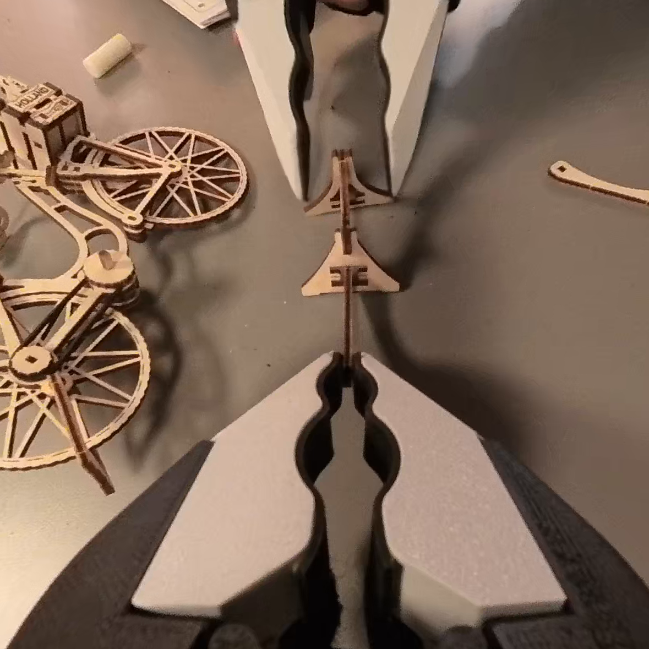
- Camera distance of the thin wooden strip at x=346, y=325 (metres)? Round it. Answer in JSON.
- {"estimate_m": 0.16}
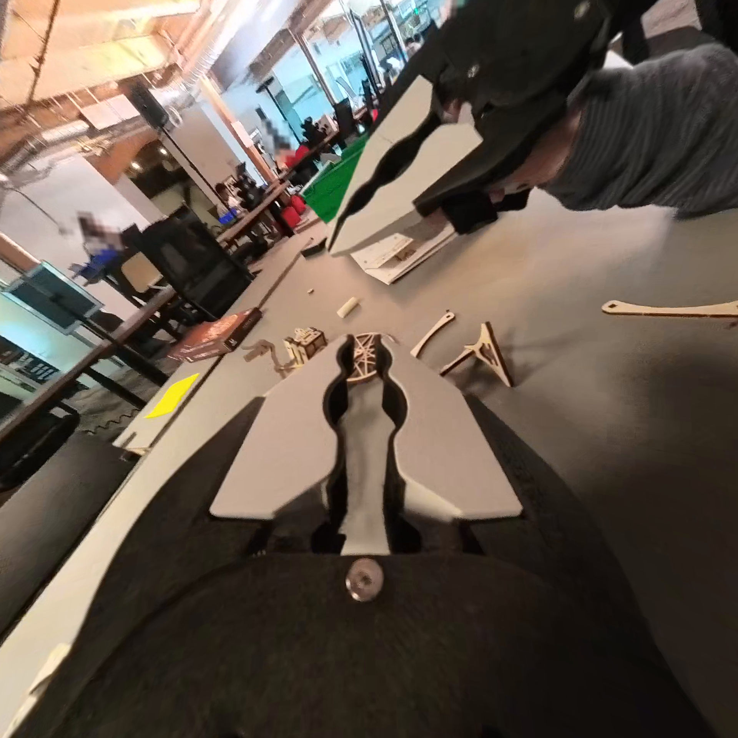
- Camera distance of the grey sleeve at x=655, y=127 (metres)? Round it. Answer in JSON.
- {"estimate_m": 0.16}
